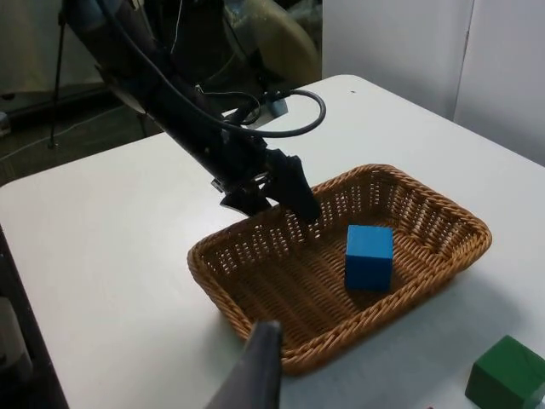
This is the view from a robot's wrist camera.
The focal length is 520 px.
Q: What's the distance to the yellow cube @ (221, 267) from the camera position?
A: The camera can't see the yellow cube from here.
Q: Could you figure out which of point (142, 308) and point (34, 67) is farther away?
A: Farther: point (34, 67)
